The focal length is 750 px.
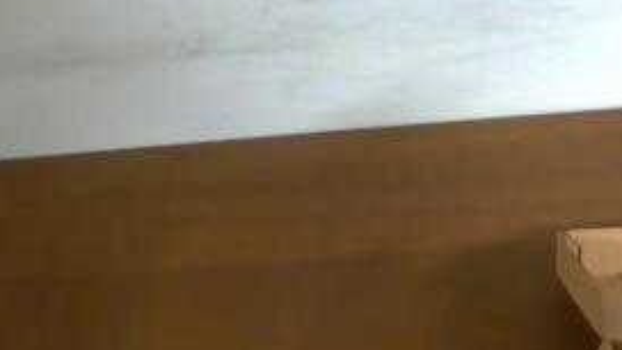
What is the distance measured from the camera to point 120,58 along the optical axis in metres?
0.697

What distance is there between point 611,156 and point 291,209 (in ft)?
1.015

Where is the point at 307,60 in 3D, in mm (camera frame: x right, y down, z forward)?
(-3, -103, 700)

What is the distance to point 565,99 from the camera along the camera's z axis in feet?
2.423

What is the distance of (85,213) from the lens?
0.751 metres

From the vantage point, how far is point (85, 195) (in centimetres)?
76.5

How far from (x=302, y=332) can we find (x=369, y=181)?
171 millimetres

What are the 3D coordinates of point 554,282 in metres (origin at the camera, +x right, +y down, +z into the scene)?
(0.211, 0.094, 0.638)

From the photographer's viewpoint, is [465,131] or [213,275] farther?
[465,131]

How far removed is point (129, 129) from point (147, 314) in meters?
0.206

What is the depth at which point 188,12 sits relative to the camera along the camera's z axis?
657mm

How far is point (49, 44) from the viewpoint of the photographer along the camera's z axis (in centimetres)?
68.5

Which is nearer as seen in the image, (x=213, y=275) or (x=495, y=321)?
(x=495, y=321)

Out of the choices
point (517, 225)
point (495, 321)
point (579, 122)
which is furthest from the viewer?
point (579, 122)

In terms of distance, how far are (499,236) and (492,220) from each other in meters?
0.018

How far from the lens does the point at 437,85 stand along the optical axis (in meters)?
0.724

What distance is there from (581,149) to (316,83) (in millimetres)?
263

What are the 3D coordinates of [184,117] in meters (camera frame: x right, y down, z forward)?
(-0.128, -0.056, 0.763)

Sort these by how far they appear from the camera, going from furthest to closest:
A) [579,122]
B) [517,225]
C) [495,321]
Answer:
[579,122]
[517,225]
[495,321]

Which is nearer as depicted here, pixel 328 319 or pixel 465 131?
pixel 328 319

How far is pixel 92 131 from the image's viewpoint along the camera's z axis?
77.9 cm

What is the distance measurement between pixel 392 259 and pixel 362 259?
0.089 ft

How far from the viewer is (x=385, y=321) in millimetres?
636
